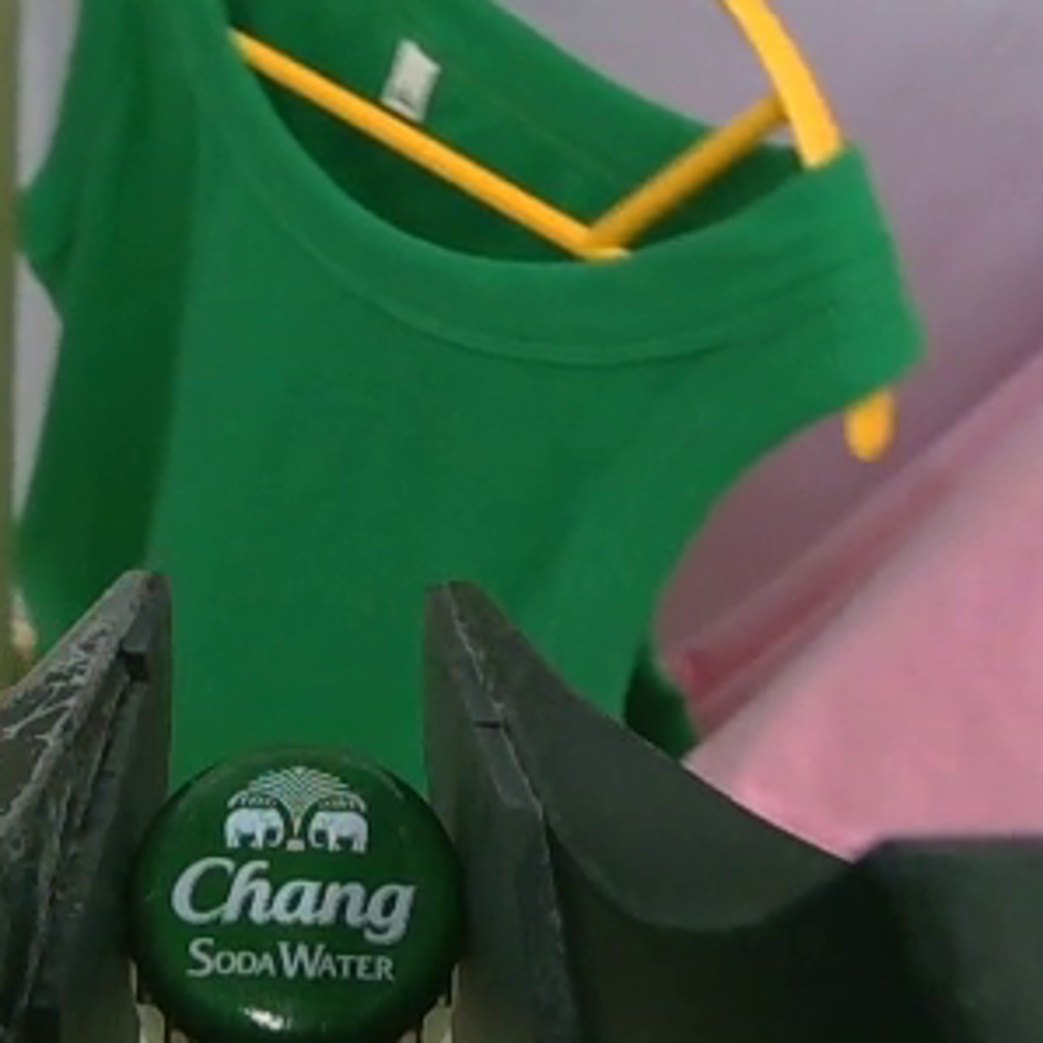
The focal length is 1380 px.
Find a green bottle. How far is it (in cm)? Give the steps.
Position in the image: (295, 922)
Edge pixels: (141, 997), (449, 997)
Size in the image = 449 - 141 = 308 px
Physical size: about 2.2 cm
Depth = focal length * physical size / size in the image = 1380 * 2.2 / 308 = 9.9 cm
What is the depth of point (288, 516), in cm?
42.0
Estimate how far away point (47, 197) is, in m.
0.467
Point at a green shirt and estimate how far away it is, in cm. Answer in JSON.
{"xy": [344, 390], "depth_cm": 37.7}
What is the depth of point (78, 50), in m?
0.430
